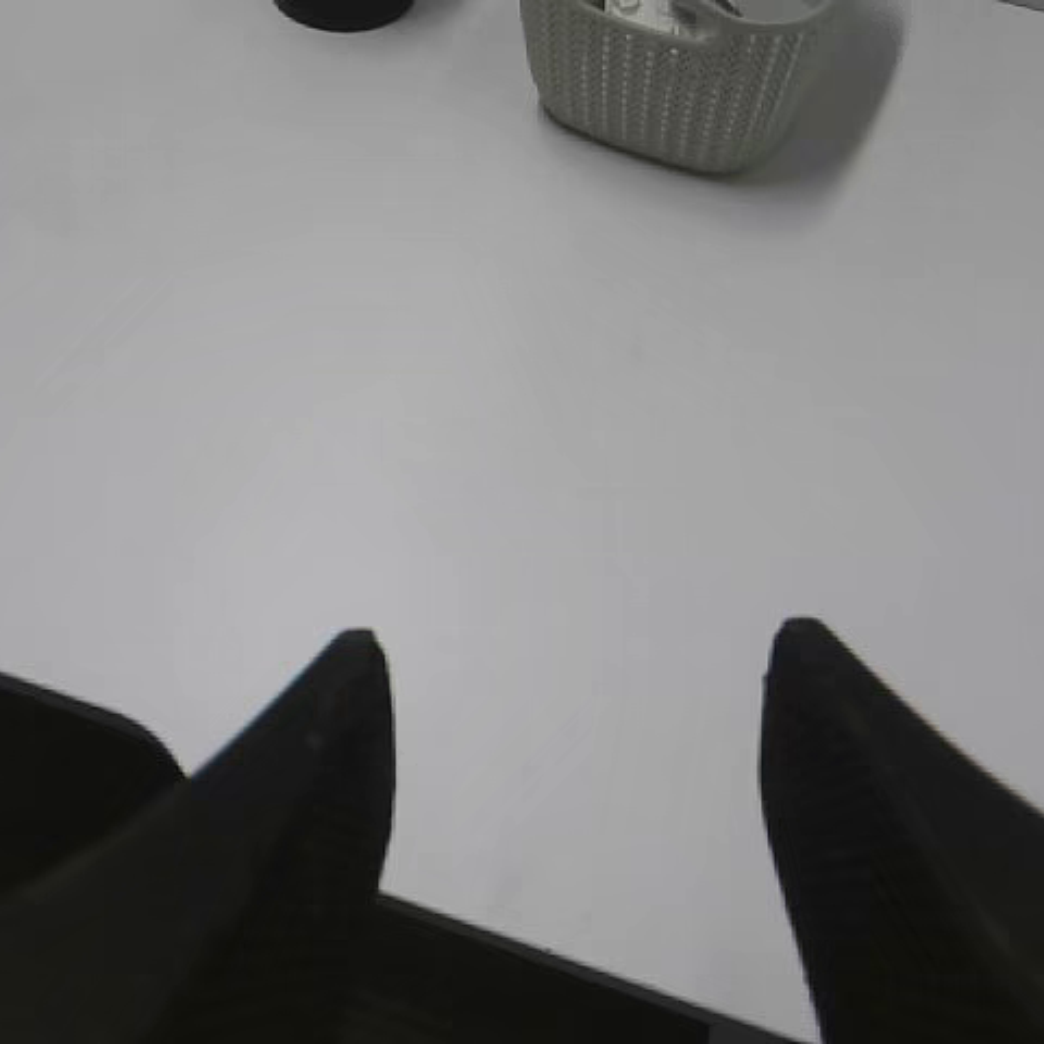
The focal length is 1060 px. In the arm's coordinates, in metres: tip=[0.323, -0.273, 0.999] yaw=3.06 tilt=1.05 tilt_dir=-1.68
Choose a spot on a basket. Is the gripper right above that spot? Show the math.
Basket: pixel (705, 96)
Going straight down, the gripper lands at: (539, 1033)
Error right in the image ≈ 0.067 m
Error up in the image ≈ 0.363 m
Image right, in the arm's axes = (cos(yaw), sin(yaw)) = (cos(3.06), sin(3.06)) = (-0.997, 0.082)
Image up, in the arm's axes = (-sin(yaw), cos(yaw)) = (-0.082, -0.997)
Move = error right × image right + error up × image up = 0.067 × (-0.997, 0.082) + 0.363 × (-0.082, -0.997) = (-0.097, -0.356) m
Goal = tip + move = (0.323, -0.273) + (-0.097, -0.356) = (0.226, -0.629) m
Length of the move = √((-0.097)² + (-0.356)²) = 0.369 m
Lined up (within 0.02 m)? 0.369 ≥ 0.02, so no
